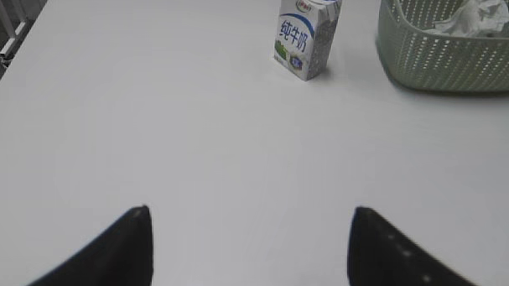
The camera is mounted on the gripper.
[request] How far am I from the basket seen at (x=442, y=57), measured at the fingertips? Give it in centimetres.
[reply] 42.5 cm
